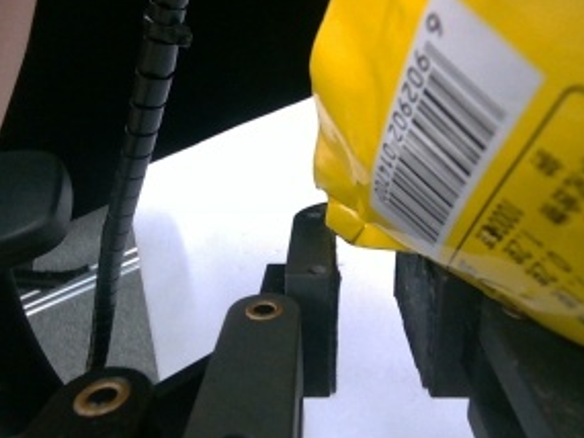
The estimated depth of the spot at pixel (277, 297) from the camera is 0.08 meters.
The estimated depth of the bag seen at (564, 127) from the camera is 0.04 meters.
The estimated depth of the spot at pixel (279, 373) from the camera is 0.06 meters.
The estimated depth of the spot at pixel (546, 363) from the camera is 0.06 meters.
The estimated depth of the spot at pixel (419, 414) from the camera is 0.20 meters.
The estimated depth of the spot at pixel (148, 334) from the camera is 1.09 meters.
